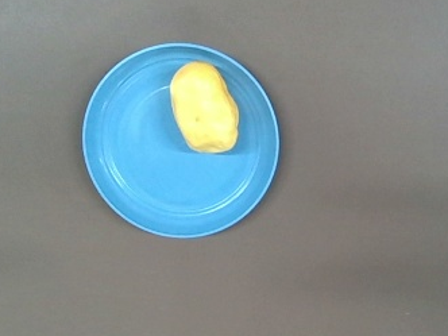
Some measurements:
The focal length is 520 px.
The plate located at (155, 176) vs the potato located at (204, 108): smaller in real life is the potato.
Vertical direction of the plate located at (155, 176) from the potato located at (204, 108) in the frame: down
Horizontal centring requires the plate located at (155, 176) to move toward the right.
